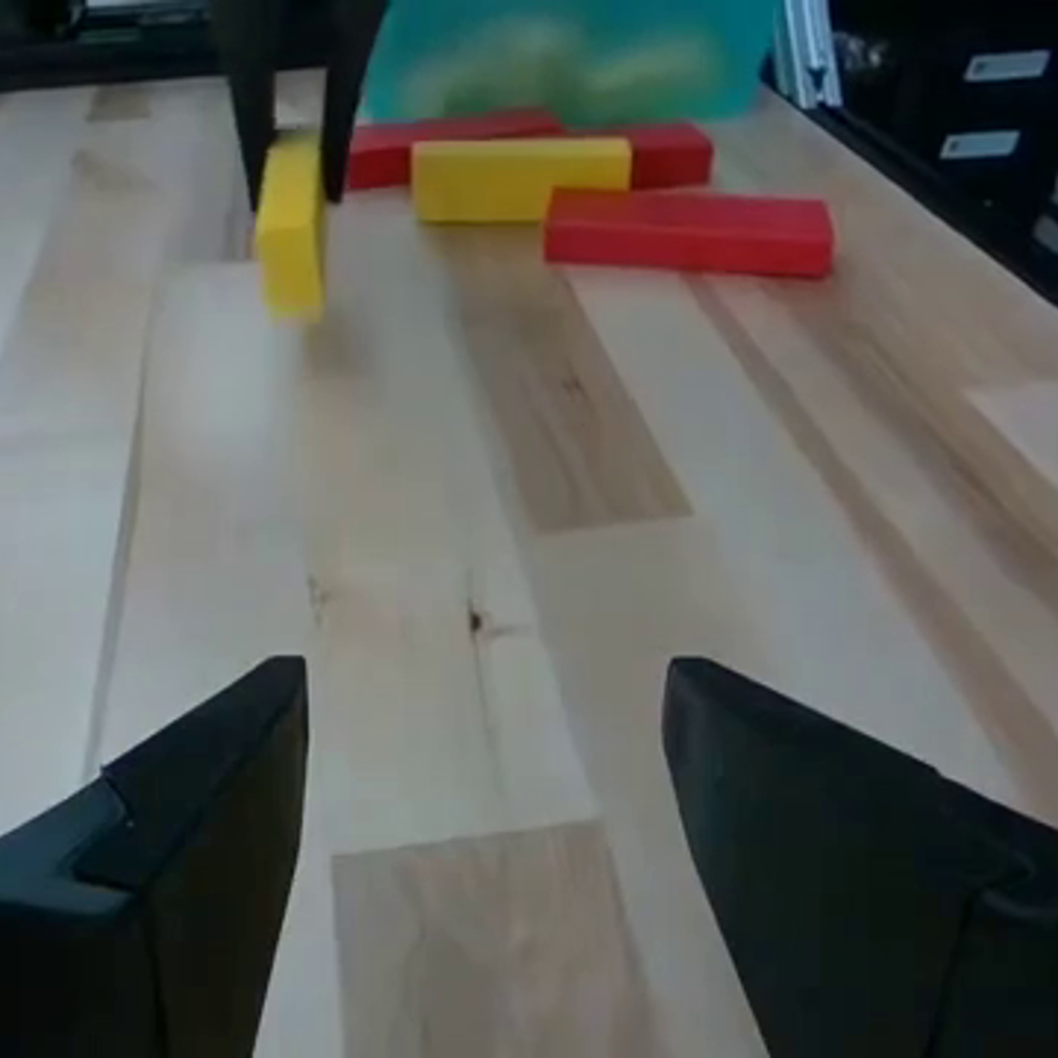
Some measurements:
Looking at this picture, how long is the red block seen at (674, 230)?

8.8 cm

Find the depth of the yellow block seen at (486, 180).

33.1 cm

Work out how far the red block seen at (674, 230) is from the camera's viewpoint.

30.2 cm

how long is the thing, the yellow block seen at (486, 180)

7.4 cm

